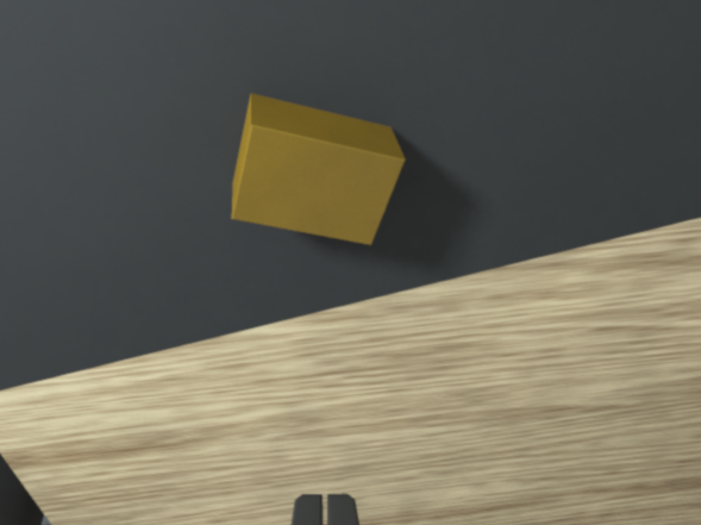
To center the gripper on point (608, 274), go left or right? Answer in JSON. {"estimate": "right"}
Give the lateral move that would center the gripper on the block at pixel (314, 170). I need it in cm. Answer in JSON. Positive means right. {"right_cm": -0.2}
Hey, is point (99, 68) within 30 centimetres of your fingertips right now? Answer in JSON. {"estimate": true}
